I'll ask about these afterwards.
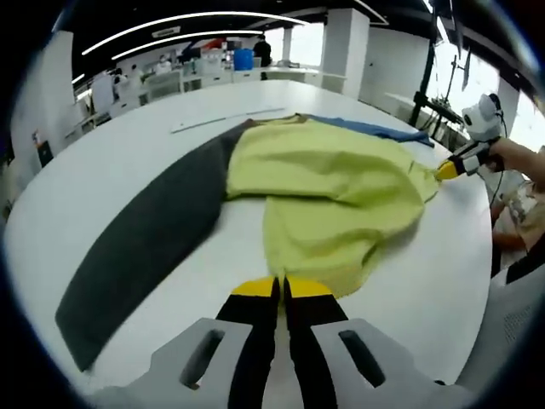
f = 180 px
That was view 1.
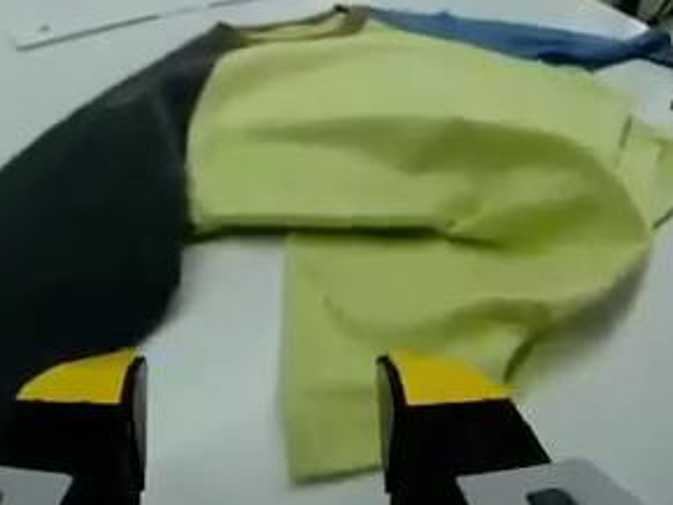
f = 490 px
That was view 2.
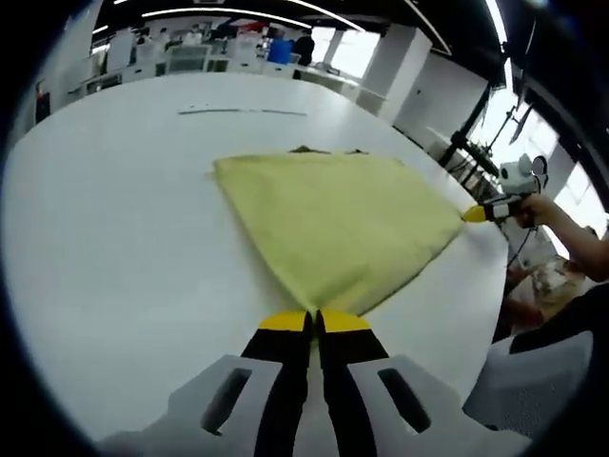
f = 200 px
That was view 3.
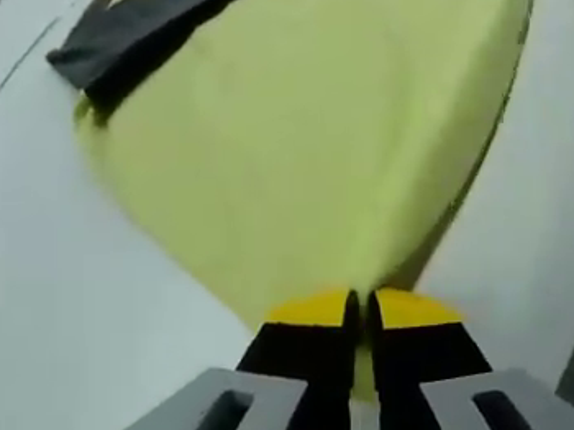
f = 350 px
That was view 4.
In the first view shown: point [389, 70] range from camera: 113.2 in
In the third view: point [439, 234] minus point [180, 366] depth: 6.4 in
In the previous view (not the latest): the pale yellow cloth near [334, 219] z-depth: 7.4 in
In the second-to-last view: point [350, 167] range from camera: 11.3 in
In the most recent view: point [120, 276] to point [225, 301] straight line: 2.6 in
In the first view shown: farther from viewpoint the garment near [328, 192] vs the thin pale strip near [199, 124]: the thin pale strip
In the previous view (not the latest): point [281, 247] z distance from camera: 5.9 in
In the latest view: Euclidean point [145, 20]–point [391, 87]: 8.2 in
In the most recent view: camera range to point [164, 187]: 7.0 in
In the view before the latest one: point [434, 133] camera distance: 66.5 in
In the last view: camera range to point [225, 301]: 6.1 in
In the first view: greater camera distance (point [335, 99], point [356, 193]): point [335, 99]
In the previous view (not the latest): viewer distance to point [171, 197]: 6.2 in
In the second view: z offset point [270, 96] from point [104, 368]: 7.3 in
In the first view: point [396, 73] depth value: 109.8 in
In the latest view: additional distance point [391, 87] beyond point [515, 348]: 2.1 in
